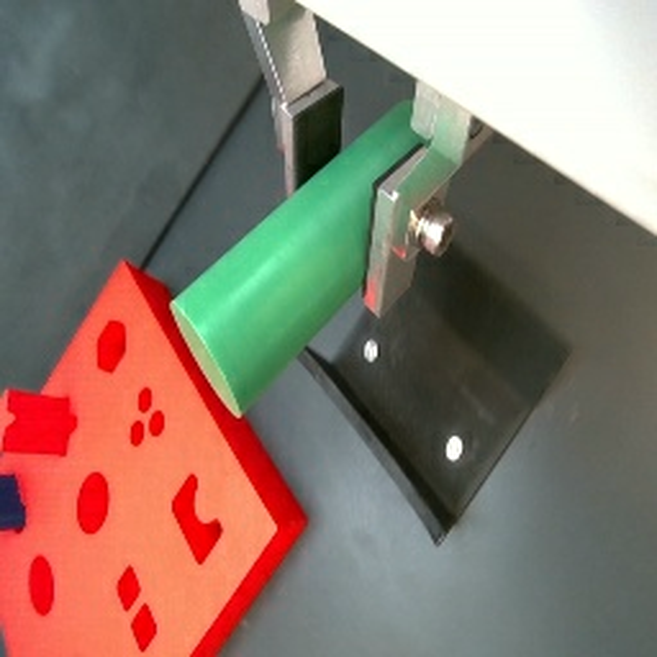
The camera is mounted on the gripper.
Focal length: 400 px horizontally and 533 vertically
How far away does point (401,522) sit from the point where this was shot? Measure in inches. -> roughly 10.7 in
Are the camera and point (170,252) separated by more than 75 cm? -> no
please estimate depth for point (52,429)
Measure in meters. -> roughly 0.321 m
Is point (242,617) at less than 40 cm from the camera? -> yes
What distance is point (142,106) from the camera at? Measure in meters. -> roughly 0.369 m
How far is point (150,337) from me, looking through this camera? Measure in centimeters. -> roughly 32.3 cm
